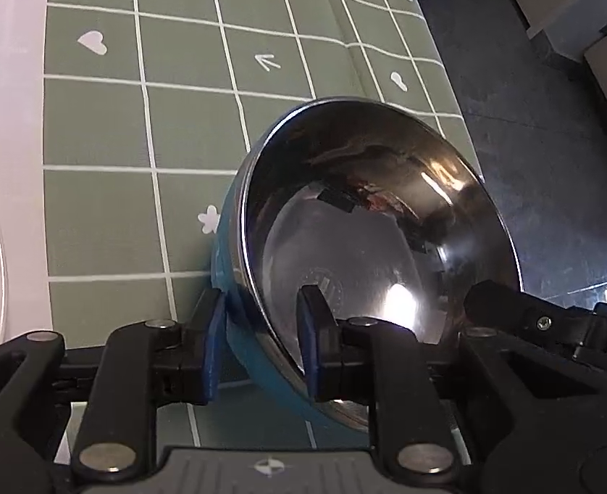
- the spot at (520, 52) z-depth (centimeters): 209.4
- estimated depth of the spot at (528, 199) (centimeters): 168.5
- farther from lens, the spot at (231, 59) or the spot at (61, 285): spot at (231, 59)
